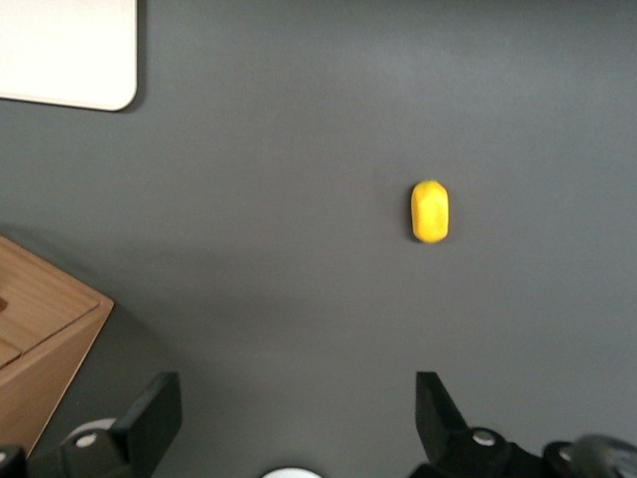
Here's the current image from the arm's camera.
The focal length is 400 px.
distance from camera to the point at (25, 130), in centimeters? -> Approx. 53.2 cm
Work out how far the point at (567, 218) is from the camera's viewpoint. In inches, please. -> Approx. 21.7 in
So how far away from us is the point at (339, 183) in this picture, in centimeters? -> Approx. 54.4 cm
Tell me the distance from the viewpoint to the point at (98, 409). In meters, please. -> Approx. 0.631 m
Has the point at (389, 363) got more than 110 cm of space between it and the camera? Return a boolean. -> False
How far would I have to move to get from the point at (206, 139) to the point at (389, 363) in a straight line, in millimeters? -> Approx. 421 mm
